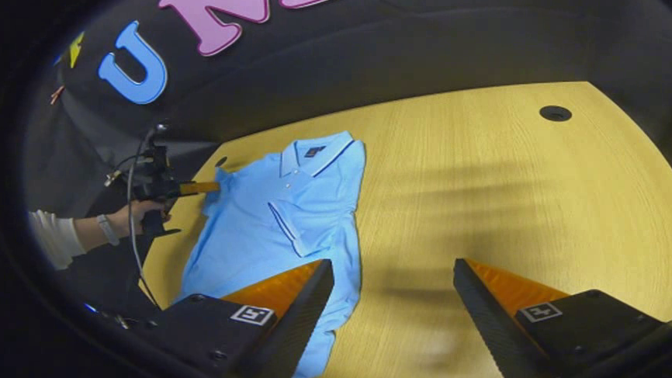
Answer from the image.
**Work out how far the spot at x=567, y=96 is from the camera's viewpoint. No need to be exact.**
Close to 25 cm.

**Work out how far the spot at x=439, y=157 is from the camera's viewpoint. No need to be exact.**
Close to 33 cm.

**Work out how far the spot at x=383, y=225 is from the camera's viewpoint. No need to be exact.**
Close to 30 cm.

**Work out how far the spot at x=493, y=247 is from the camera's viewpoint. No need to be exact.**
Close to 21 cm.

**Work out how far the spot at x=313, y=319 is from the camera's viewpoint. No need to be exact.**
Close to 10 cm.

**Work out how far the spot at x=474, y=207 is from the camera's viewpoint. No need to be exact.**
Close to 25 cm.

